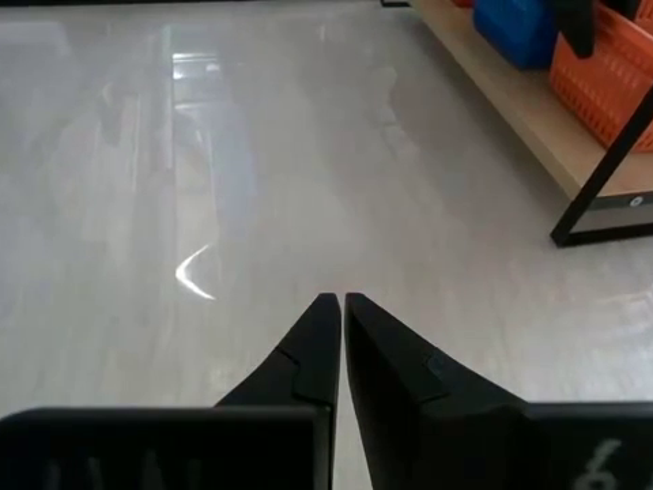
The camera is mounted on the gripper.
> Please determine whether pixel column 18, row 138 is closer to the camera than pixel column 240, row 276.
no
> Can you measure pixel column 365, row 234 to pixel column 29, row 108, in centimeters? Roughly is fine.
Straight line: 31 cm.
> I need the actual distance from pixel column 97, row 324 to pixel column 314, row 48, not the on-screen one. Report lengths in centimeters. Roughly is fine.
Best guess: 36 cm.
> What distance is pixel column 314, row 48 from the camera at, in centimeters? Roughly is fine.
47 cm or so.
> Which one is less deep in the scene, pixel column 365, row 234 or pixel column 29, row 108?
Pixel column 365, row 234, by the look of it.
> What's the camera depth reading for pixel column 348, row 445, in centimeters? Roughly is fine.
About 21 cm from the camera.
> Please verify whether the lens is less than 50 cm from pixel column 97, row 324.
yes
